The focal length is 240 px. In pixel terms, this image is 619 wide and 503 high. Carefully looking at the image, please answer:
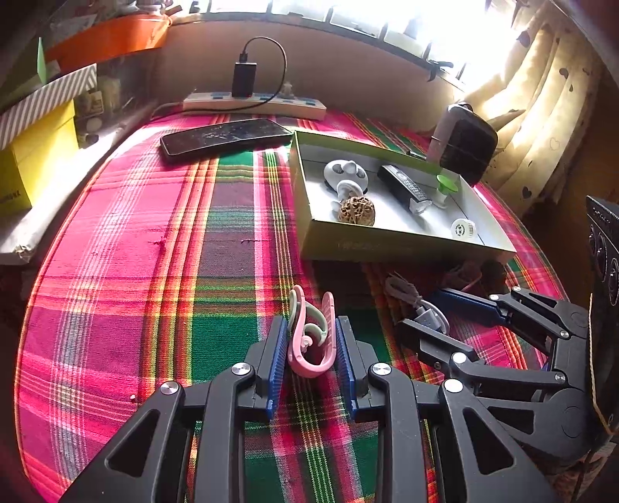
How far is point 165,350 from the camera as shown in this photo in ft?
0.336

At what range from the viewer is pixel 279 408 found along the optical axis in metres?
0.100

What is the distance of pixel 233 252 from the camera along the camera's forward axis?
153 mm

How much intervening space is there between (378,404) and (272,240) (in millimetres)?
129

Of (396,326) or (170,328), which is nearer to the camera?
(170,328)

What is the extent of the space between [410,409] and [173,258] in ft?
0.497

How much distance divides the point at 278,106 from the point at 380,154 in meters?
0.214

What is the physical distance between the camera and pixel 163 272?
0.426ft

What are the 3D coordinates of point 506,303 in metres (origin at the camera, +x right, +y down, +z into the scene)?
(0.132, 0.027, 0.117)

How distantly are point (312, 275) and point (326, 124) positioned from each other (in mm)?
330

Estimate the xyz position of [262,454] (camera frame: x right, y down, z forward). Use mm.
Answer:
(-22, 89, 83)

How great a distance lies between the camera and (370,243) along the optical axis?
0.494 feet

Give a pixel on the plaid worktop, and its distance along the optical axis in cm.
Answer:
[154, 240], 14.2 cm

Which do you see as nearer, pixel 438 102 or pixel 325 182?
pixel 325 182

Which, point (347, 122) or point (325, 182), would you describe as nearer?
point (325, 182)

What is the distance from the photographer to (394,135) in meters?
0.441

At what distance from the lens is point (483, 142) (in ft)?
0.890

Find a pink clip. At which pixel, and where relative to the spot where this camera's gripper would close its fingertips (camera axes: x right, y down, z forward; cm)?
(311, 336), offset (0.1, 0.1, -1.7)

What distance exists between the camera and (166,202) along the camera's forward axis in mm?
167
